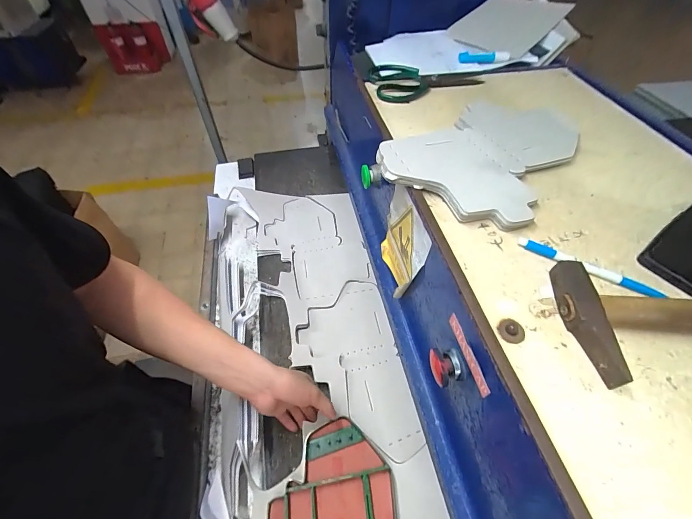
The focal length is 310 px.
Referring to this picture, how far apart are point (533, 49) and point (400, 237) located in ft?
1.85

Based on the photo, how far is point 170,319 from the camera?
388 millimetres

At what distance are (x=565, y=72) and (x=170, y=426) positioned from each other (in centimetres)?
92.0

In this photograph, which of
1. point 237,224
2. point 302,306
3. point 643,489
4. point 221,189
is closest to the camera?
point 643,489

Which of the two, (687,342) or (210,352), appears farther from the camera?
(210,352)

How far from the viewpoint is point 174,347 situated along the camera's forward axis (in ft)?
1.28

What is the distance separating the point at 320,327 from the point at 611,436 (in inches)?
17.35

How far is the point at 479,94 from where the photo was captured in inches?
23.91

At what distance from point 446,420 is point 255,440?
0.853 feet

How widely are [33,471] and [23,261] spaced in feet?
0.57

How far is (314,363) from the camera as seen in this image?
0.54 meters

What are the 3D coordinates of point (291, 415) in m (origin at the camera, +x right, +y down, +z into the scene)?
(-0.086, 0.244, 0.489)

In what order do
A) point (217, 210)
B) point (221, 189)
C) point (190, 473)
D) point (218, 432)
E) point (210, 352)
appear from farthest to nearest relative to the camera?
point (221, 189), point (217, 210), point (218, 432), point (190, 473), point (210, 352)

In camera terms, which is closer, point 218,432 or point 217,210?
point 218,432

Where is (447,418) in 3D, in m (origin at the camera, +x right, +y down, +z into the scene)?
(0.132, 0.206, 0.405)

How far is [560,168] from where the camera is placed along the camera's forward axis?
0.43m

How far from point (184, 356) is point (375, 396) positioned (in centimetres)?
30.6

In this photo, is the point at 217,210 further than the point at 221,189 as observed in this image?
No

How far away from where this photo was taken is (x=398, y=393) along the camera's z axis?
52.6 centimetres

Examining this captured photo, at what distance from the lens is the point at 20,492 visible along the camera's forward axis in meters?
0.25

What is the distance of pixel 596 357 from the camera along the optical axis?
261 mm

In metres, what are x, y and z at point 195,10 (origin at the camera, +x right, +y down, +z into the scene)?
(-0.373, -0.617, 0.771)

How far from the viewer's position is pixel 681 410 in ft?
0.81
